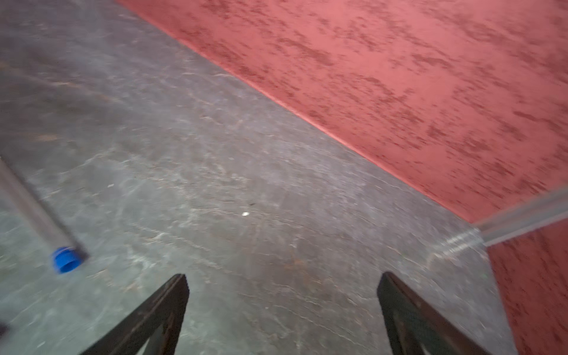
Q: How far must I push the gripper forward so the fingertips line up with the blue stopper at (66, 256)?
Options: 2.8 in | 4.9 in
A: 2.8 in
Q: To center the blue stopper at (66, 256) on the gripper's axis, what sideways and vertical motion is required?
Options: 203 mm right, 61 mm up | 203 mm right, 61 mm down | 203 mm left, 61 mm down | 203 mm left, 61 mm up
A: 203 mm left, 61 mm down
